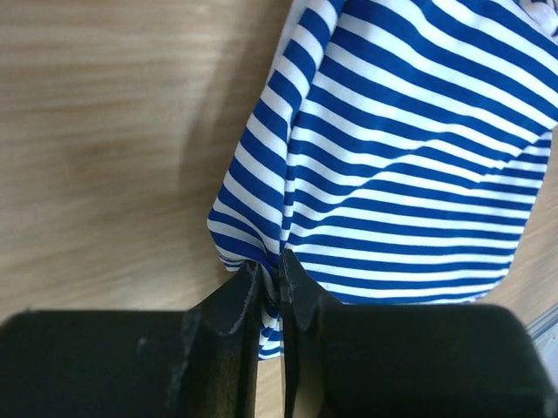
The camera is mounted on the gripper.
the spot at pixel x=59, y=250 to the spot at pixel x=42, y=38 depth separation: 2.6 cm
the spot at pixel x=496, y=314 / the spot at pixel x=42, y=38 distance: 11.3 cm
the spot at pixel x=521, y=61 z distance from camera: 17.0 cm
